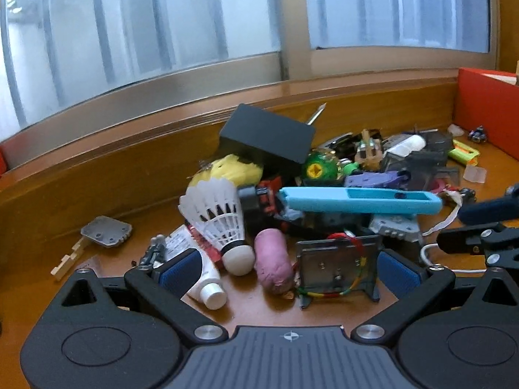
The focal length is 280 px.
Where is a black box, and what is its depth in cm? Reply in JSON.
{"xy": [267, 136], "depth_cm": 28.7}
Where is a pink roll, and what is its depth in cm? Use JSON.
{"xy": [272, 261], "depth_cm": 20.8}
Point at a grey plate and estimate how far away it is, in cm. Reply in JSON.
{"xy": [107, 231], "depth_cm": 27.4}
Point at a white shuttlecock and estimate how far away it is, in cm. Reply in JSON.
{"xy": [219, 217], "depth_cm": 23.7}
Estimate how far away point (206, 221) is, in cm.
23.7
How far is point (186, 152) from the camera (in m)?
0.319
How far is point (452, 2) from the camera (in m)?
0.523
